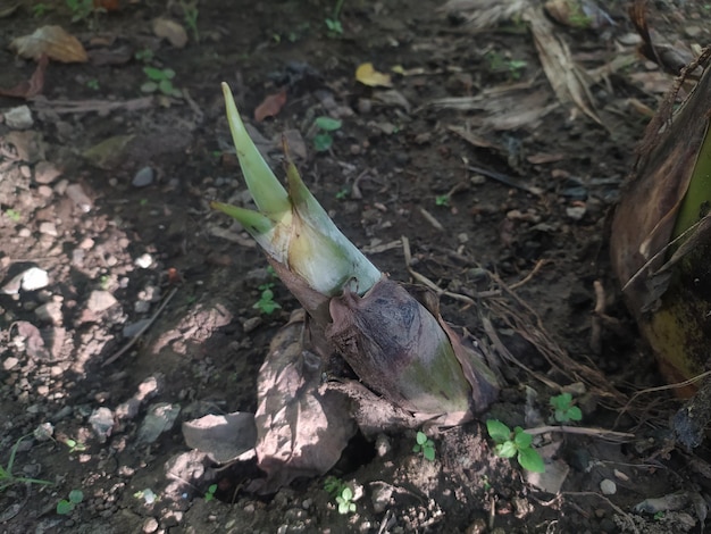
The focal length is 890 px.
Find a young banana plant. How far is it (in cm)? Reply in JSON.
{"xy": [356, 297], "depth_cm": 59.3}
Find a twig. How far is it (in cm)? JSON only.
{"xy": [582, 431], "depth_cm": 67.1}
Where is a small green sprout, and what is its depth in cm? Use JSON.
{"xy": [515, 445], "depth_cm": 65.4}
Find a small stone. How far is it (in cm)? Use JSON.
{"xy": [158, 422], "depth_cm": 70.3}
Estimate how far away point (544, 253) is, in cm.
82.6
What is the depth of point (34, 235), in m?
0.821
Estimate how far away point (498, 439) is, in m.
0.659
